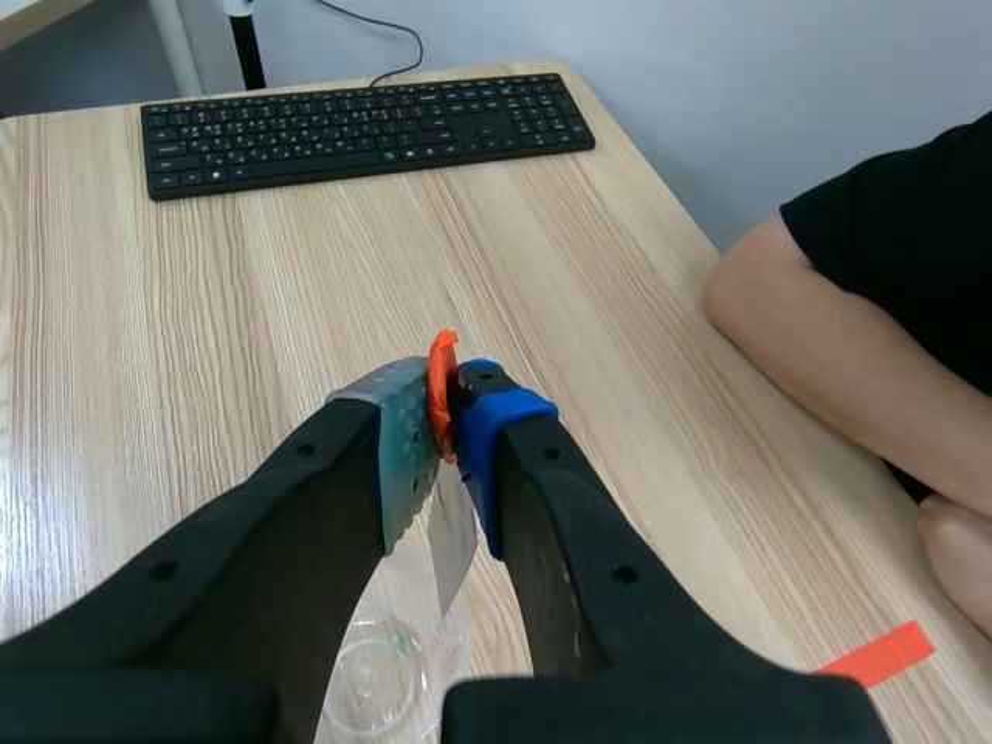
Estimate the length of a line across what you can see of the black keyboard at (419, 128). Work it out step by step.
Actual size ~ 41.0 cm
Opposite edges: (144, 153), (579, 114)
Size in the image = sqrt((579 - 144)**2 + (153 - 114)**2) = 437 px
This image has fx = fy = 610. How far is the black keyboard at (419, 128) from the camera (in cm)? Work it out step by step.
Distance from the camera = focal length * actual size / size in the image = 610 * 41.0 / 437 = 57.2 cm
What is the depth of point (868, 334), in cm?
40.0
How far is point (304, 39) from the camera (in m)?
0.79
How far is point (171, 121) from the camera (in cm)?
53.7
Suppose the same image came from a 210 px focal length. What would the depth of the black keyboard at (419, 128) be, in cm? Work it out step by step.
Distance from the camera = focal length * actual size / size in the image = 210 * 41.0 / 437 = 19.7 cm
